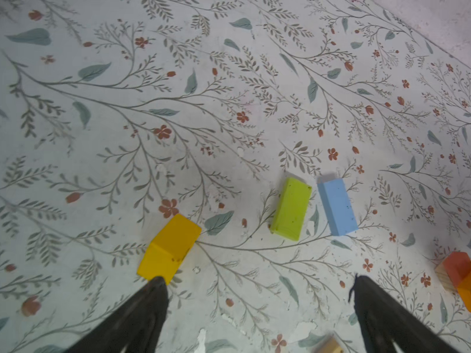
> If you stood behind the lens, would the lime-green wood block at 288,221 be on your right compared to the yellow block at 168,249?
yes
> If the aim is to nudge the yellow block at 168,249 so it ends up nearer the lime-green wood block at 288,221, should the gripper contact the yellow block at 168,249 on its left or right side from the camera's perspective?
left
> If the gripper shifted slightly left, as seen from its camera, would its distance to the blue block at 343,224 become smaller or larger?
larger
